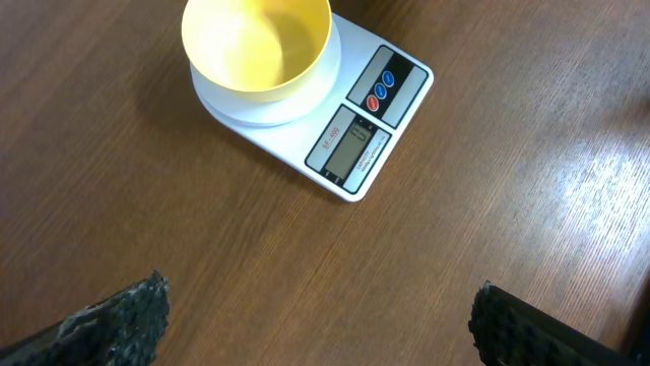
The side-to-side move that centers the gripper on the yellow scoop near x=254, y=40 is 2.6 inches to the left.
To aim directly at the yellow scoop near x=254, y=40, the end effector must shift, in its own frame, up.
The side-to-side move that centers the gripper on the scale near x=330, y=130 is 0.2 inches to the right.
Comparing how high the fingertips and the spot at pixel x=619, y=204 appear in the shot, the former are lower.
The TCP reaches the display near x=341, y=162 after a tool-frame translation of 0.6 inches to the right, 1.7 inches down and 8.1 inches forward.
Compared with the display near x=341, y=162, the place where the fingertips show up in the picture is lower.
